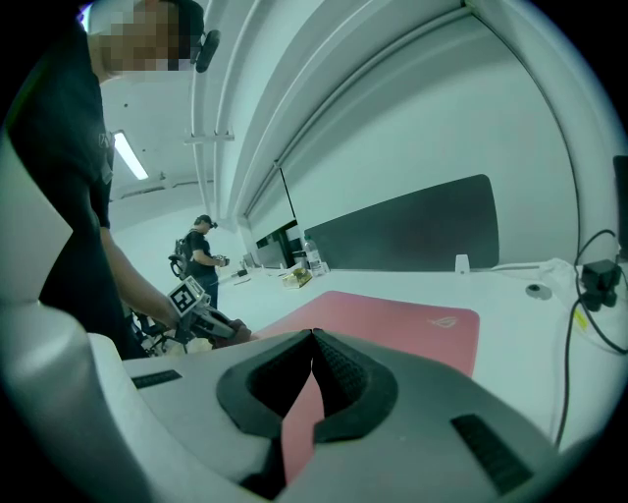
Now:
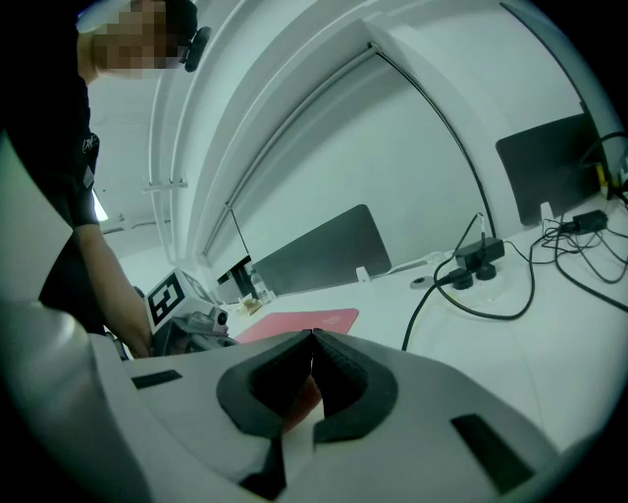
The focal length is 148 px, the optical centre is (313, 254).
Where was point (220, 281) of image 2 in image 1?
[259, 244]
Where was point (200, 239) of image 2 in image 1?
[243, 199]
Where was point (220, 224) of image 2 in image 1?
[266, 184]
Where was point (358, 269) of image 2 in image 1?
[459, 257]
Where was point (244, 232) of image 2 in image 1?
[293, 194]
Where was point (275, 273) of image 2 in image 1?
[331, 243]
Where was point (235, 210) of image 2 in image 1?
[284, 169]
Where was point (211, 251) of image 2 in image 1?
[253, 213]
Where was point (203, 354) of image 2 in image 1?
on the gripper
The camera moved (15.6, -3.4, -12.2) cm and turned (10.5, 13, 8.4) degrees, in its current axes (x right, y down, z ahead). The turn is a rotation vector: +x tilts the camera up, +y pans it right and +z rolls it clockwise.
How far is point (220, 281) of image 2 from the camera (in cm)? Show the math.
In image 1: (259, 244)
Lens distortion: too large to triangulate
Depth by eye ≈ 254.0 cm
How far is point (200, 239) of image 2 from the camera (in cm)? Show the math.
In image 1: (243, 199)
Lens distortion: too large to triangulate
Depth by eye ≈ 203.1 cm
